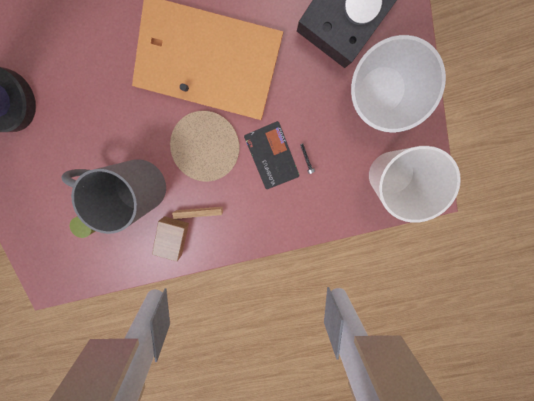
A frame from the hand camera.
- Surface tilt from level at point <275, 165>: 0 degrees
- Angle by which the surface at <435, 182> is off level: 81 degrees
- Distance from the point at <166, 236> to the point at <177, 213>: 38 millimeters
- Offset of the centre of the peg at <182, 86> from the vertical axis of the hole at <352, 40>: 217 millimeters
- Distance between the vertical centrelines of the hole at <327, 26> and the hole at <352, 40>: 34 millimeters
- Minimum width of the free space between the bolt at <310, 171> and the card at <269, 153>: 12 millimeters
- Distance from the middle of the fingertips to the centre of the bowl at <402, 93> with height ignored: 208 millimeters
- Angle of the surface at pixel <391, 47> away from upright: 19 degrees
